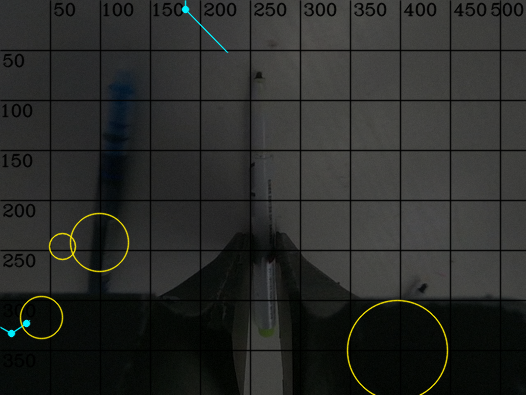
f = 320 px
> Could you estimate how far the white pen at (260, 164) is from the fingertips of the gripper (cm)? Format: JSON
{"result_cm": 3.6}
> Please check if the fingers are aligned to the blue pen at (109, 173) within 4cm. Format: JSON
{"result": false}
